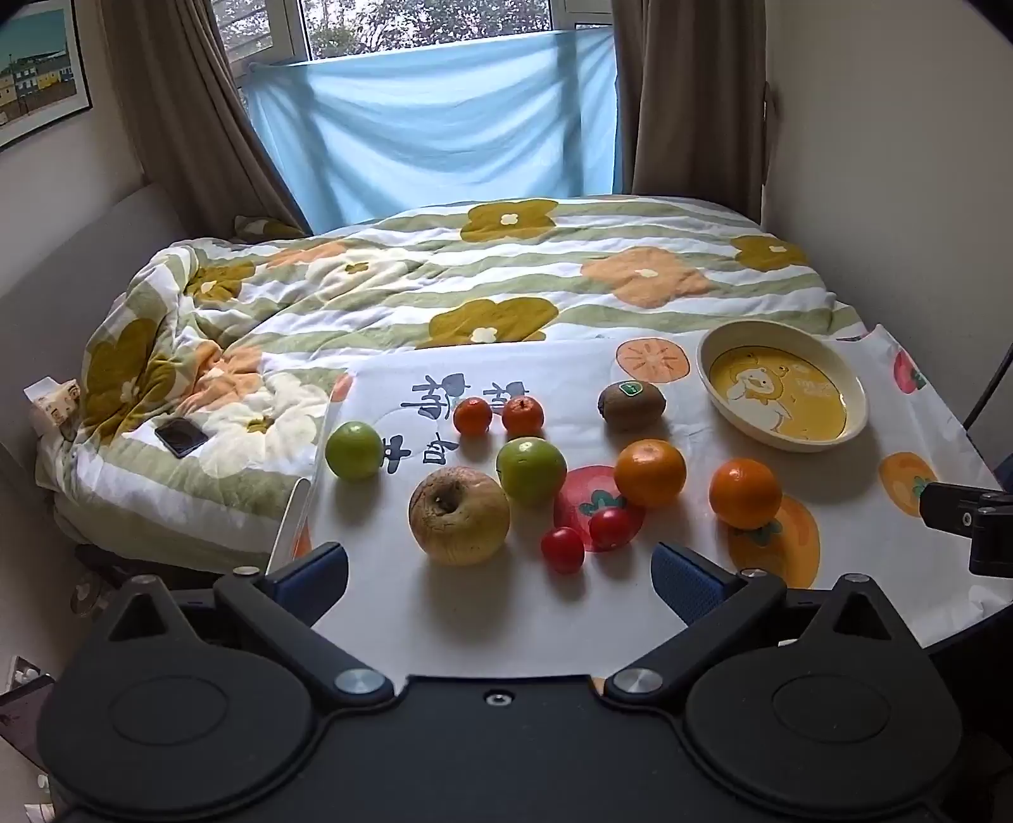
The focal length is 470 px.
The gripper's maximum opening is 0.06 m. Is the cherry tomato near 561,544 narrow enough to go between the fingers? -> yes
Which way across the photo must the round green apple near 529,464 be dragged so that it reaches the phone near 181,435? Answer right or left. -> left
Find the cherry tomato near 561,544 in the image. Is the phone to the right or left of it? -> left
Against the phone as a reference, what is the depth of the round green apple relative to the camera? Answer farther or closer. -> closer
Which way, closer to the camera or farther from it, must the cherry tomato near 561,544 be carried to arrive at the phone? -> farther
